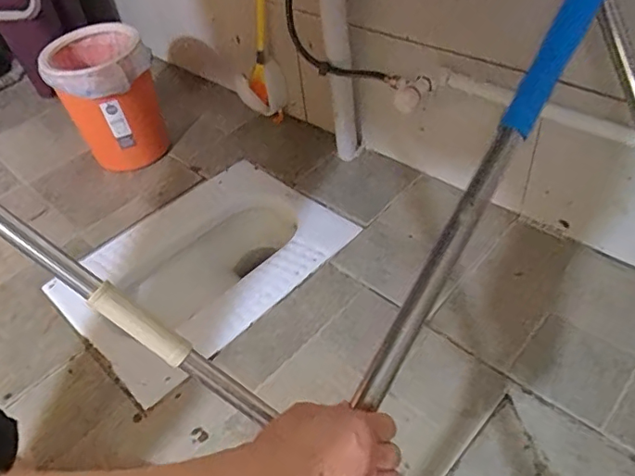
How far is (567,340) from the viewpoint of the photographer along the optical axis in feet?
2.739

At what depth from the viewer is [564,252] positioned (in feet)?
3.187

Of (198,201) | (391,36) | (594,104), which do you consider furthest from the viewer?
(198,201)

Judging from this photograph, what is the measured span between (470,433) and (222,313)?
47.9 cm

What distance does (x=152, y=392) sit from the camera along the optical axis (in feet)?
2.774

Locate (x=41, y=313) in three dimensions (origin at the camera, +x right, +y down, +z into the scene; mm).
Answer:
(-532, 145, 1002)

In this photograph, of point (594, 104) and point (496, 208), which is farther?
point (496, 208)

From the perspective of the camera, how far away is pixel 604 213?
882 mm

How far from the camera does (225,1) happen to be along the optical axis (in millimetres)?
1252

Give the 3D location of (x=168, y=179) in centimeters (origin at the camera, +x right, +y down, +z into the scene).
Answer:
(-35.8, -14.1, 124.8)

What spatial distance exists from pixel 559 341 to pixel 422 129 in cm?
49.6

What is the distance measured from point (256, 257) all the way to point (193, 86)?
712mm

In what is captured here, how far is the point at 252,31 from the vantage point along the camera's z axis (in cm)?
124.5

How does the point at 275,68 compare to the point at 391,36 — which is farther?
the point at 275,68

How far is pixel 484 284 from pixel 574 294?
14.6 cm

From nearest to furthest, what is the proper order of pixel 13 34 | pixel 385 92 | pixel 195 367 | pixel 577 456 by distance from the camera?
1. pixel 195 367
2. pixel 577 456
3. pixel 385 92
4. pixel 13 34

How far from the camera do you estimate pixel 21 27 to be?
4.693 ft

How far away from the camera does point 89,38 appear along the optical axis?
1174 millimetres

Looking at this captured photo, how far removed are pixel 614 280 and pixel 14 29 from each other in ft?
5.211

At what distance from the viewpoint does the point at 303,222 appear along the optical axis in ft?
3.719

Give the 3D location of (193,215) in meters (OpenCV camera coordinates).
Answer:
(-0.296, -0.054, 1.237)

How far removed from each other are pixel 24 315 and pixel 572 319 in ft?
3.262
